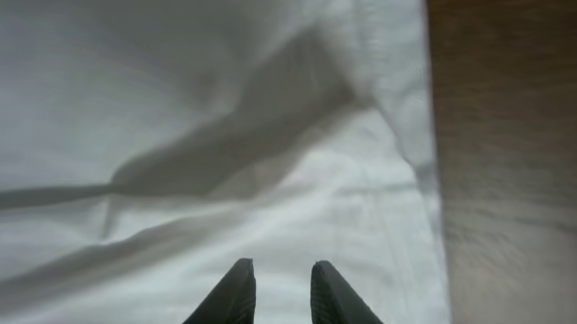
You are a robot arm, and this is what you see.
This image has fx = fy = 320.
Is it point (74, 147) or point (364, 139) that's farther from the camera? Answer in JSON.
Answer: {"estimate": "point (74, 147)"}
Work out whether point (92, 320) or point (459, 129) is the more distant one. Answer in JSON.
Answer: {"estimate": "point (92, 320)"}
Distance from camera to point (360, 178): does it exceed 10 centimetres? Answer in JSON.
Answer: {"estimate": true}
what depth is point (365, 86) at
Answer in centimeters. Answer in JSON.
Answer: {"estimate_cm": 12.9}
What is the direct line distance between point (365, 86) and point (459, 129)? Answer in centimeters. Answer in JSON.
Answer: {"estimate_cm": 4.2}
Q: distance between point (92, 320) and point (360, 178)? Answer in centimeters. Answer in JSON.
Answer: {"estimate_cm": 20.3}
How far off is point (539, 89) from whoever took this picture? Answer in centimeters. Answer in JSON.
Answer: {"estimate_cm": 11.9}
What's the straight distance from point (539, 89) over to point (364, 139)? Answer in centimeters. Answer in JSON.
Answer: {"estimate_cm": 6.7}
